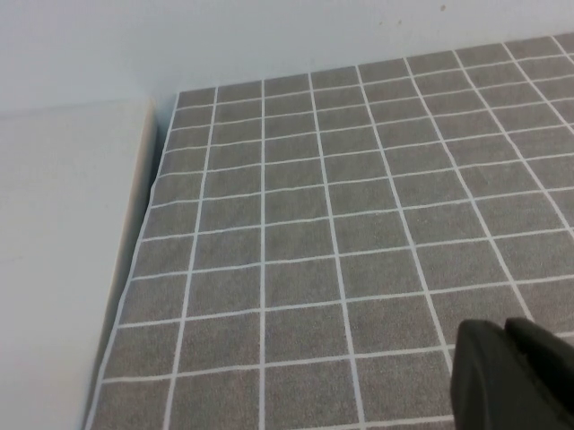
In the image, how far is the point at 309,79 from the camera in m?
0.592

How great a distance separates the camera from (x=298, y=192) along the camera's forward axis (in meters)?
0.439

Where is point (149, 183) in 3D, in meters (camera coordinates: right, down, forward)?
(-0.128, -0.037, 0.517)

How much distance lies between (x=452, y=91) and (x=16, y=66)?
1.475 feet

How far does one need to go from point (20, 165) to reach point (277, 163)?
258mm

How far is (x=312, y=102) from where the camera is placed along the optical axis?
55.3 cm

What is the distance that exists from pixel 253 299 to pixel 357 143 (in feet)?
0.646

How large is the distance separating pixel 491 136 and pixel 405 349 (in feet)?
0.775

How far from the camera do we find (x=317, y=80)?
0.587 metres

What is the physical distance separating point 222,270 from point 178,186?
0.394ft

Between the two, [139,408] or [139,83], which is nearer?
[139,408]

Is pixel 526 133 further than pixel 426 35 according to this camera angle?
No

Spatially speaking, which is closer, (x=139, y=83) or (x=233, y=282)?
(x=233, y=282)

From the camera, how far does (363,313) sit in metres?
0.332

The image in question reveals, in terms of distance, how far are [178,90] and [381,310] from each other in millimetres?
382

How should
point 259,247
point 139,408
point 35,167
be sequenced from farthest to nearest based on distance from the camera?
point 35,167 > point 259,247 > point 139,408

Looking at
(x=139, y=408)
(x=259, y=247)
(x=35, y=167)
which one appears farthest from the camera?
(x=35, y=167)

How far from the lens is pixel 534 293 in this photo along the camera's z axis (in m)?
0.326

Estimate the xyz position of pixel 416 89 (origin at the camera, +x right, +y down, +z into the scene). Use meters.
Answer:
(0.132, -0.133, 0.542)

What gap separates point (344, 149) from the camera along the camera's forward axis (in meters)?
0.479

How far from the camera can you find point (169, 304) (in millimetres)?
361

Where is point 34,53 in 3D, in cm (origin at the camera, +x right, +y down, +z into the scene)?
(-25.9, -17.6, 56.8)

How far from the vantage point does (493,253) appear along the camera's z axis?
356mm
